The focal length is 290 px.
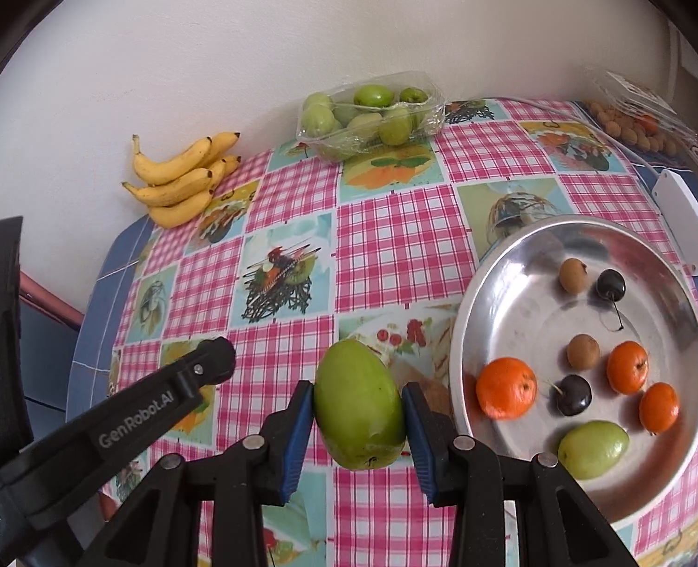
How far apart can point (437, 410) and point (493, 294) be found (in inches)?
3.60

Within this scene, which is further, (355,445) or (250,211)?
(250,211)

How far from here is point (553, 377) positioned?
15.8 centimetres

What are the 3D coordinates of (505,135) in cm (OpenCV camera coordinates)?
(19.2, -19.1, 28.6)

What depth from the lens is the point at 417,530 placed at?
13.6cm

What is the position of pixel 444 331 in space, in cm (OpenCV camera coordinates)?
(7.2, 3.5, 20.4)

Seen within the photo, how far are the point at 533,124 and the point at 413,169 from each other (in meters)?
0.201

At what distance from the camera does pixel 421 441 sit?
0.257 ft

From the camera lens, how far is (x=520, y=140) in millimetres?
272

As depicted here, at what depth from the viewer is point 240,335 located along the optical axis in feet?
0.885

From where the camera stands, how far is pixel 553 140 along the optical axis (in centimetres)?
25.7

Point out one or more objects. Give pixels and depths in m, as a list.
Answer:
- steel tray (471,311): 0.172 m
- green fruit (359,405): 0.098 m

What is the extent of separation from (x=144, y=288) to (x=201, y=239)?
0.464 feet

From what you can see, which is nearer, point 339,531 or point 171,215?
point 339,531

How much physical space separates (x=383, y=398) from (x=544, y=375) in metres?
0.141

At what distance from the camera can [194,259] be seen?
0.360 m

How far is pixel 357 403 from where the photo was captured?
0.099m

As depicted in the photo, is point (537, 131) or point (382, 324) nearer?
point (382, 324)
